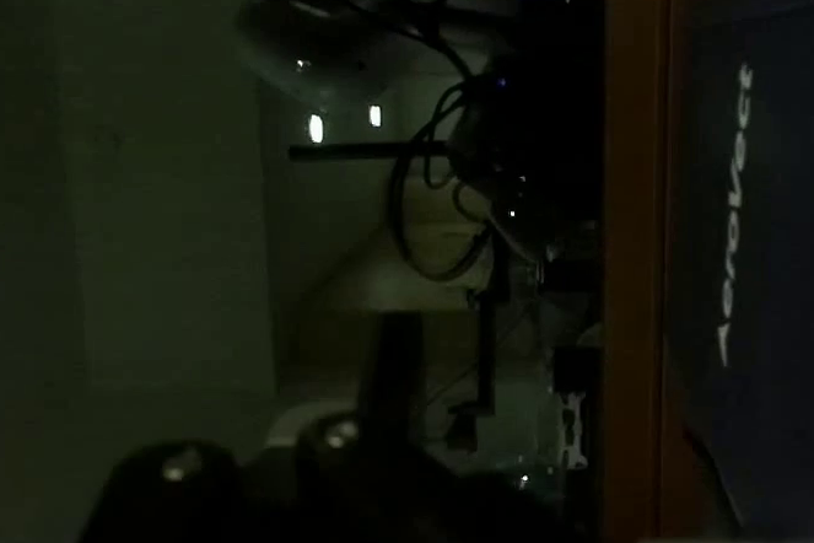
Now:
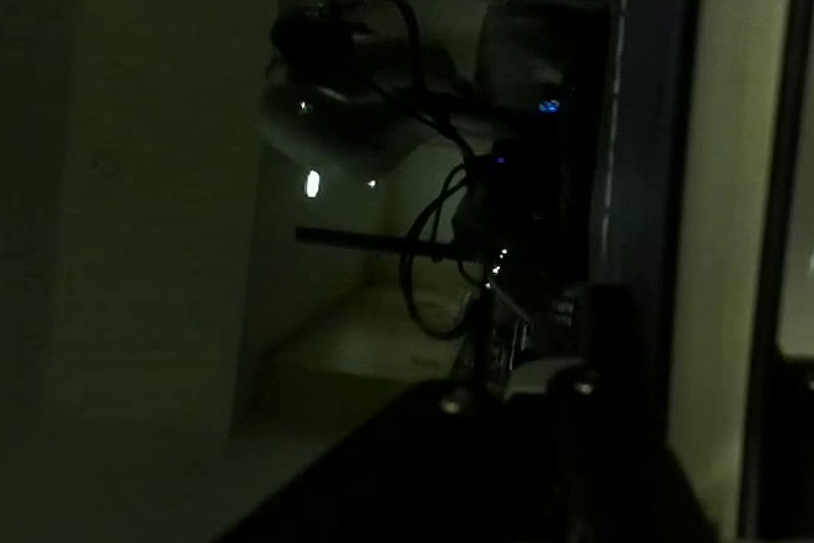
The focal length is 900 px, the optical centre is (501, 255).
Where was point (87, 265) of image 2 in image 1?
[105, 243]
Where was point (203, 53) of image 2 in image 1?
[181, 10]
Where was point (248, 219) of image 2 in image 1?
[256, 172]
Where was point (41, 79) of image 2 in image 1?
[24, 61]
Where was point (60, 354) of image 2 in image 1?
[95, 334]
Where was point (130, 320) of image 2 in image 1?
[157, 290]
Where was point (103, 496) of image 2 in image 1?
hidden
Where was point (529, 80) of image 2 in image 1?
out of view
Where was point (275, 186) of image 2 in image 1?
[277, 135]
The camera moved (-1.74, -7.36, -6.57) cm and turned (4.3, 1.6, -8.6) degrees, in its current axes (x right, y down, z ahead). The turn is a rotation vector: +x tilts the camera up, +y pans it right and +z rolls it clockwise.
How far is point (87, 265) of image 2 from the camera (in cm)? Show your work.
In image 1: (105, 243)
Lens distortion: small
With the camera's turn undone = (105, 243) rotated by (-4.3, -1.6, 8.6) degrees = (76, 249)
Shift in y = 249 − 265 = -16 px
Pixels from centre = 249 − 255 = -6 px
Depth = (focal length × move down − pixels from centre × move ahead) ÷ shift = (900 × (-7.36) − (-6) × (-6.57)) ÷ (-16) = (-6624 − 39.42) ÷ (-16) = -6663.42 ÷ (-16) = 416.5 cm
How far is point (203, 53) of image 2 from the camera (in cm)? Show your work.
In image 1: (181, 10)
Lens distortion: small
With the camera's turn undone = (181, 10) rotated by (-4.3, -1.6, 8.6) degrees = (194, 33)
Shift in y = 33 − 53 = -20 px
Pixels from centre = 33 − 255 = -222 px
Depth = (focal length × move down − pixels from centre × move ahead) ÷ shift = (900 × (-7.36) − (-222) × (-6.57)) ÷ (-20) = (-6624 − 1458.54) ÷ (-20) = -8082.54 ÷ (-20) = 404.1 cm
